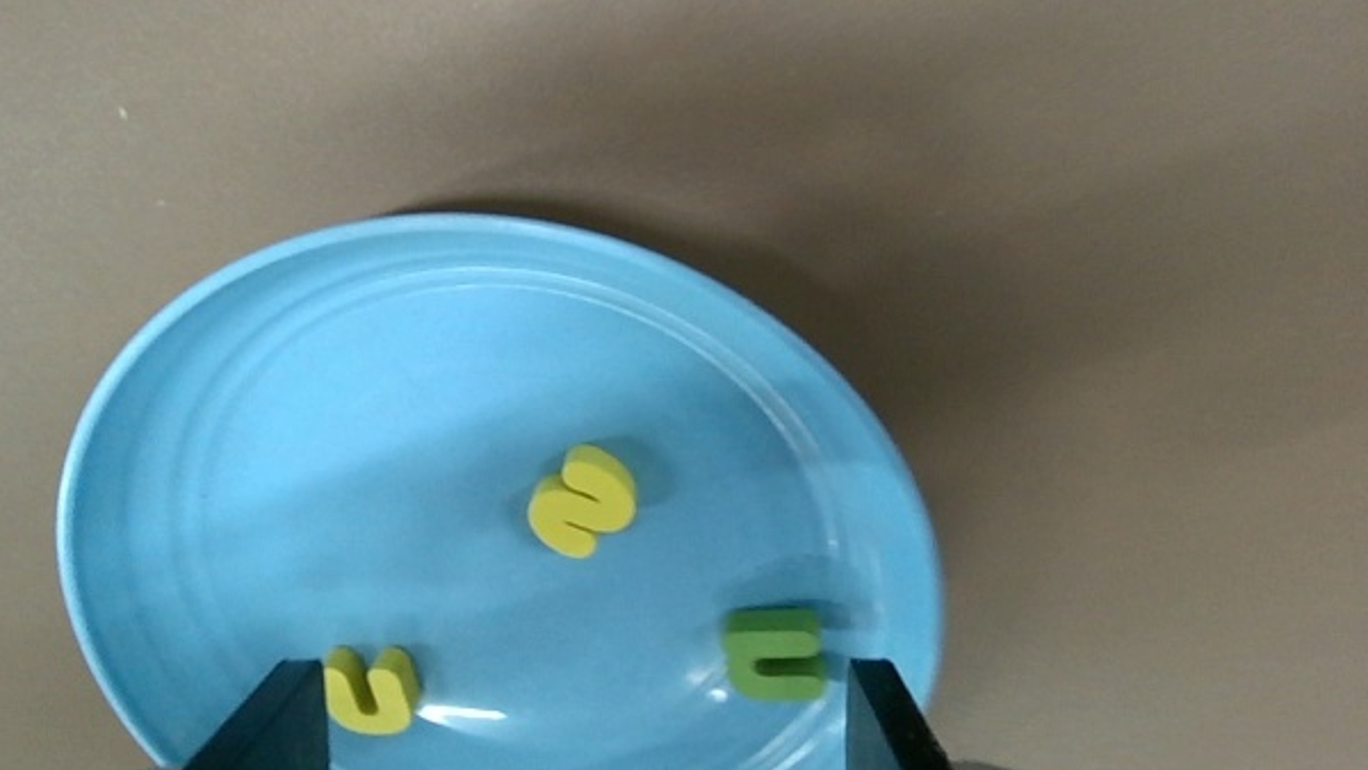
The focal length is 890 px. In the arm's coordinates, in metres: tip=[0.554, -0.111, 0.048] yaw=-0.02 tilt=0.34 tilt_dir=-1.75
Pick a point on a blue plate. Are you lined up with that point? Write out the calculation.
Blue plate: pixel (206, 472)
Where the gripper would land: (609, 542)
Offset right in the picture ≈ -0.093 m
Offset up in the picture ≈ 0.015 m
Picture right, in the arm's axes = (cos(yaw), sin(yaw)) = (cos(-0.02), sin(-0.02)) = (1.000, -0.020)
Picture up, in the arm's axes = (-sin(yaw), cos(yaw)) = (0.020, 1.000)
Move = offset right · picture right + offset up · picture up = -0.093 · (1.000, -0.020) + 0.015 · (0.020, 1.000) = (-0.093, 0.017) m
Goal = tip + move = (0.554, -0.111) + (-0.093, 0.017) = (0.461, -0.094) m
Length of the move = √((-0.093)² + 0.017²) = 0.095 m
Lined up (within 0.02 m)? 0.095 ≥ 0.02, so no
